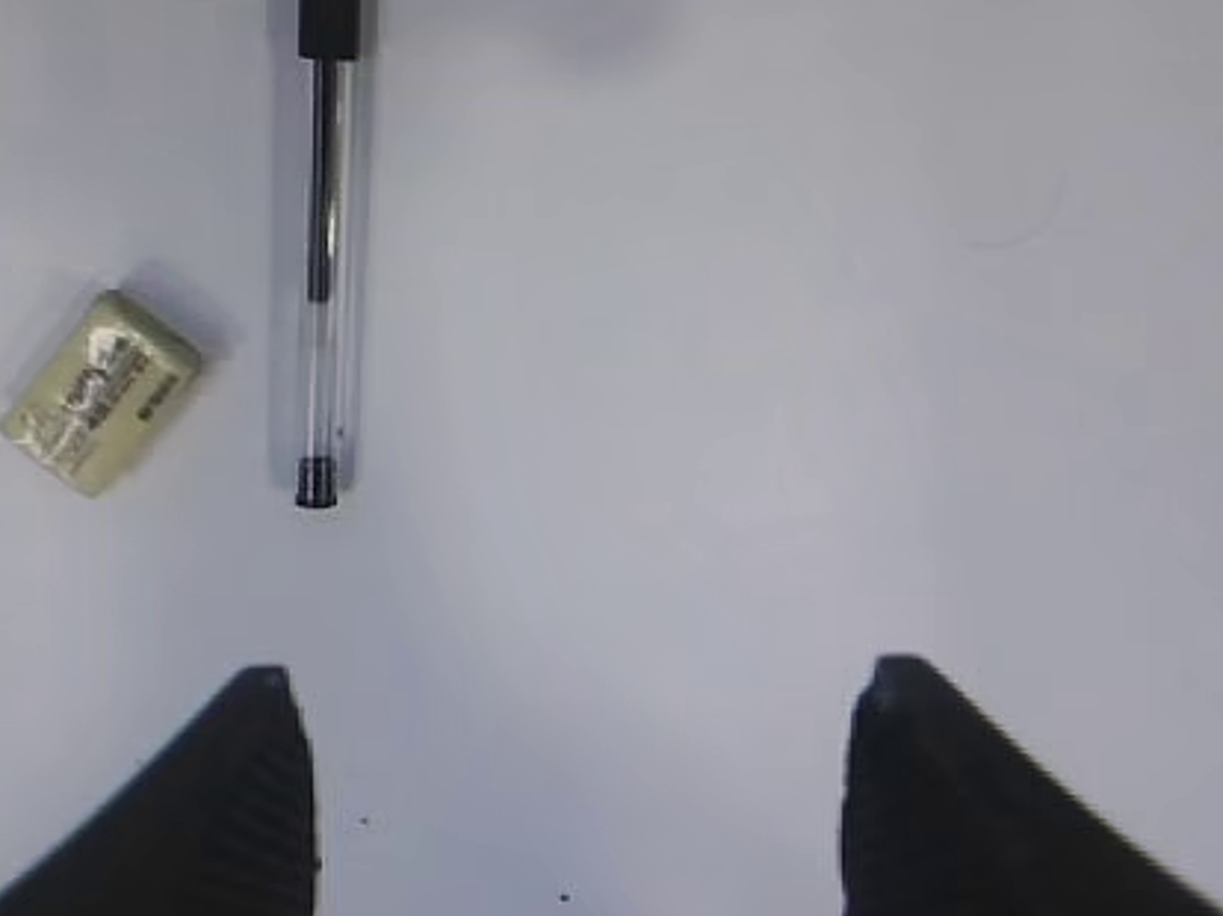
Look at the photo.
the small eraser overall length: 0.034m.
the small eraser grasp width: 0.022m.
